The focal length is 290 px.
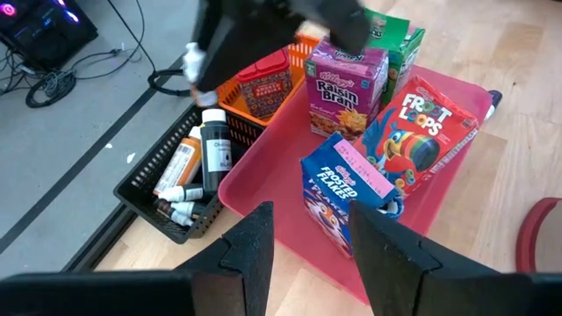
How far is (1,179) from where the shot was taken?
1483 millimetres

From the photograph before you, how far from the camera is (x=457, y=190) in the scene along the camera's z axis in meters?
0.317

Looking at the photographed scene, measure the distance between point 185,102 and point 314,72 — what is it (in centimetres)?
140.3

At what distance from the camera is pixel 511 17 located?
42.9cm

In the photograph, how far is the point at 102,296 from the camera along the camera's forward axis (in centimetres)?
3.6

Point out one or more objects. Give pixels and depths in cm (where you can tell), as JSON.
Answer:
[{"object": "pink-red tray", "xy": [264, 179], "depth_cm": 34.7}, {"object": "orange basket", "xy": [295, 65]}]

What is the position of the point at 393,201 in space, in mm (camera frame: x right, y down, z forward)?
(81, 30, 208)

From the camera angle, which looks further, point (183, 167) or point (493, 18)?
point (493, 18)

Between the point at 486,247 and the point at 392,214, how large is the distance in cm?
16.6

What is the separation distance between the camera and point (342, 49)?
0.157 meters

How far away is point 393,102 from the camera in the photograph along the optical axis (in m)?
0.280

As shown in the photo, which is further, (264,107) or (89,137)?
(89,137)

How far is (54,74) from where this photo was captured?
71.65 inches

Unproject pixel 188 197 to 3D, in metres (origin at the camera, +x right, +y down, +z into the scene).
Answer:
(-0.106, 0.041, 0.318)

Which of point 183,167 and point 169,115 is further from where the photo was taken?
point 169,115

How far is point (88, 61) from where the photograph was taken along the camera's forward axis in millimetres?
1873

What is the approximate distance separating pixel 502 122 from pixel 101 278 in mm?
435

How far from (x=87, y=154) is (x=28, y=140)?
44.4 centimetres
